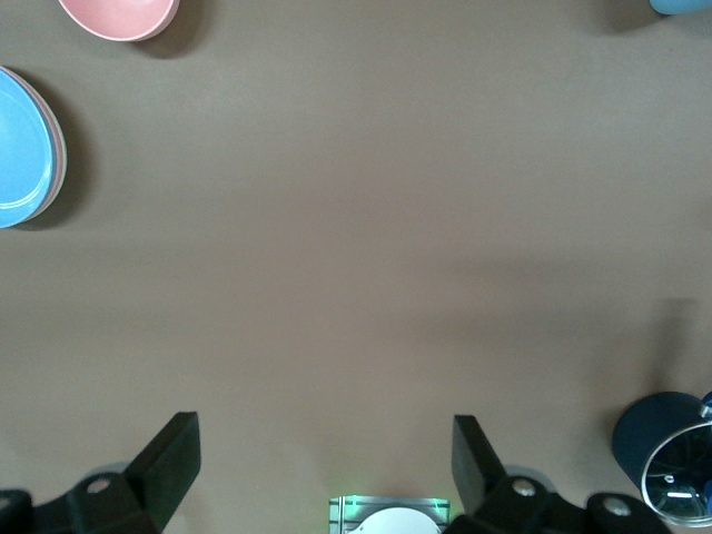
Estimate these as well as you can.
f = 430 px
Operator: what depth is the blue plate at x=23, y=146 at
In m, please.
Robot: 0.531 m
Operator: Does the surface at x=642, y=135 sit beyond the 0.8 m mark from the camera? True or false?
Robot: false
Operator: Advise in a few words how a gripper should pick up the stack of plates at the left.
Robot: Grip the rims, keeping it level.
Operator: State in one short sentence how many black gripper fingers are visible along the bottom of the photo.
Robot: There are two black gripper fingers.
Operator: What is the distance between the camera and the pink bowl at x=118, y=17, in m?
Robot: 0.491 m
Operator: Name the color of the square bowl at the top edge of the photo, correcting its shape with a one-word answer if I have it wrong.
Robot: Round
